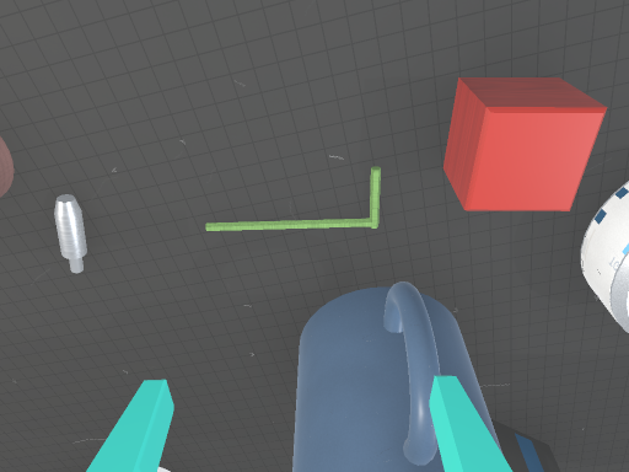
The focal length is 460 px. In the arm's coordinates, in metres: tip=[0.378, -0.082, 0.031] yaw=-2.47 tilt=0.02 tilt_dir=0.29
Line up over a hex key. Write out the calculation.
Hex key: pixel (313, 223)
Going straight down, the gripper lands at: (308, 215)
Error right in the image ≈ 0.002 m
Error up in the image ≈ -0.002 m
Image right, in the arm's axes = (cos(yaw), sin(yaw)) = (cos(-2.47), sin(-2.47)) = (-0.783, -0.622)
Image up, in the arm's axes = (-sin(yaw), cos(yaw)) = (0.622, -0.783)
Move = error right × image right + error up × image up = 0.002 × (-0.783, -0.622) + (-0.002) × (0.622, -0.783) = (-0.003, 0.000) m
Goal = tip + move = (0.378, -0.082) + (-0.003, 0.000) = (0.375, -0.082) m
Length of the move = √((-0.003)² + 0.000²) = 0.003 m
Lined up before moving (within 0.02 m)? 0.003 < 0.02, so yes
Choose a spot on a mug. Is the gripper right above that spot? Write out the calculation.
Mug: pixel (374, 382)
Going straight down, the gripper lands at: (308, 215)
Error right in the image ≈ 0.026 m
Error up in the image ≈ -0.043 m
Image right, in the arm's axes = (cos(yaw), sin(yaw)) = (cos(-2.47), sin(-2.47)) = (-0.783, -0.622)
Image up, in the arm's axes = (-sin(yaw), cos(yaw)) = (0.622, -0.783)
Move = error right × image right + error up × image up = 0.026 × (-0.783, -0.622) + (-0.043) × (0.622, -0.783) = (-0.047, 0.017) m
Goal = tip + move = (0.378, -0.082) + (-0.047, 0.017) = (0.331, -0.065) m
Length of the move = √((-0.047)² + 0.017²) = 0.050 m
Lined up (within 0.02 m)? 0.050 ≥ 0.02, so no
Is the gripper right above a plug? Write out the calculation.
Plug: pixel (70, 231)
Going straight down, the gripper lands at: (308, 215)
Error right in the image ≈ -0.104 m
Error up in the image ≈ -0.001 m
Image right, in the arm's axes = (cos(yaw), sin(yaw)) = (cos(-2.47), sin(-2.47)) = (-0.783, -0.622)
Image up, in the arm's axes = (-sin(yaw), cos(yaw)) = (0.622, -0.783)
Move = error right × image right + error up × image up = -0.104 × (-0.783, -0.622) + (-0.001) × (0.622, -0.783) = (0.081, 0.065) m
Goal = tip + move = (0.378, -0.082) + (0.081, 0.065) = (0.459, -0.017) m
Length of the move = √(0.081² + 0.065²) = 0.104 m
Lined up (within 0.02 m)? 0.104 ≥ 0.02, so no
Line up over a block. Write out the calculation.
Block: pixel (520, 143)
Going straight down, the gripper lands at: (308, 215)
Error right in the image ≈ 0.068 m
Error up in the image ≈ 0.049 m
Image right, in the arm's axes = (cos(yaw), sin(yaw)) = (cos(-2.47), sin(-2.47)) = (-0.783, -0.622)
Image up, in the arm's axes = (-sin(yaw), cos(yaw)) = (0.622, -0.783)
Move = error right × image right + error up × image up = 0.068 × (-0.783, -0.622) + 0.049 × (0.622, -0.783) = (-0.023, -0.081) m
Goal = tip + move = (0.378, -0.082) + (-0.023, -0.081) = (0.355, -0.163) m
Length of the move = √((-0.023)² + (-0.081)²) = 0.084 m
Lined up before moving (within 0.02 m)? 0.084 ≥ 0.02, so no
